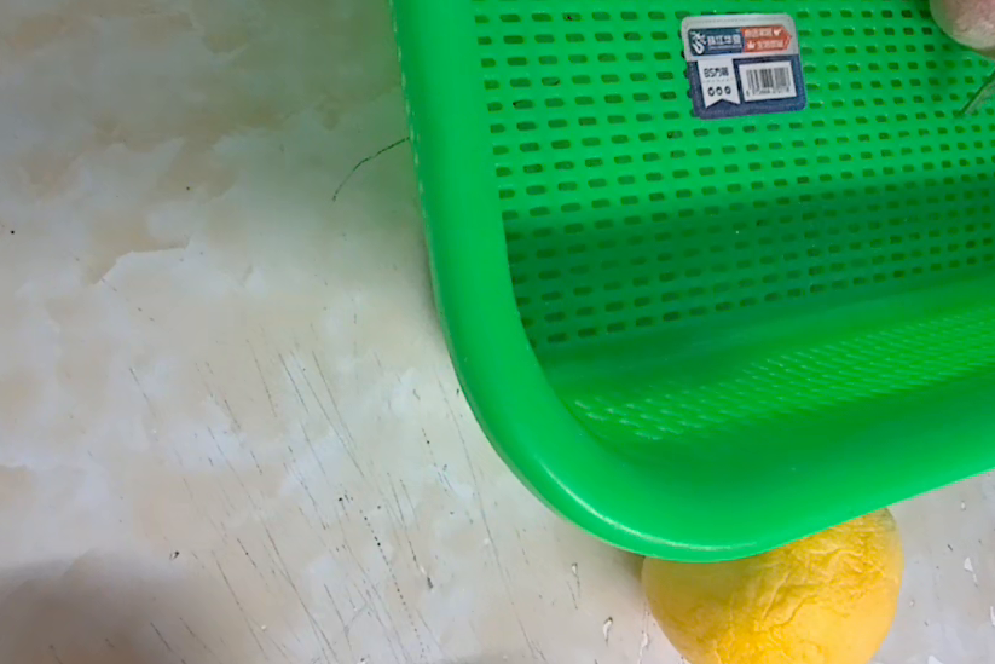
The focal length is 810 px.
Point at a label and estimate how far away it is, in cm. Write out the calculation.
Pixel: (742, 53)
Endpoints: (739, 14), (748, 115)
Apparent size = √((748 − 739)² + (115 − 14)²) = 101 px
True size ≈ 3.5 cm
Depth = focal length × true size ÷ apparent size = 810 × 3.5 ÷ 101 = 28.1 cm
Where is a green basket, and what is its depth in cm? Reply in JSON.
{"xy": [774, 319], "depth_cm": 29.8}
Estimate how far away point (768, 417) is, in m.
0.222
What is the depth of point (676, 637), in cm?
25.0
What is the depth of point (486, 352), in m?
0.155
